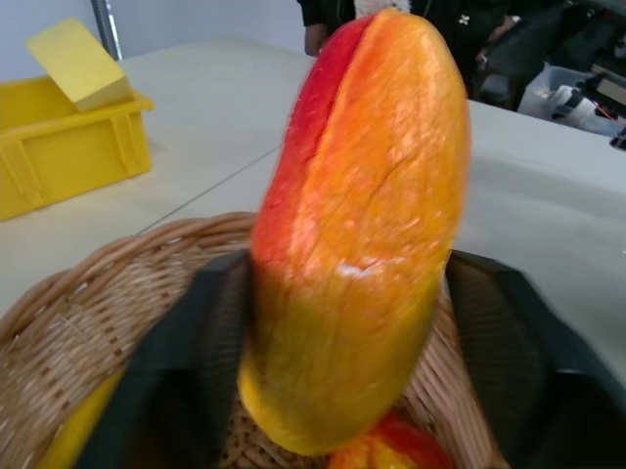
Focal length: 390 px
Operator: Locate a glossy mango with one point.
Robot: (x=356, y=234)
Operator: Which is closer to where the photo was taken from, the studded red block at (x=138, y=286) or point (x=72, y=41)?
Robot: no studded red block visible
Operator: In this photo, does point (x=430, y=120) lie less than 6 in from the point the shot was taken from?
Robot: yep
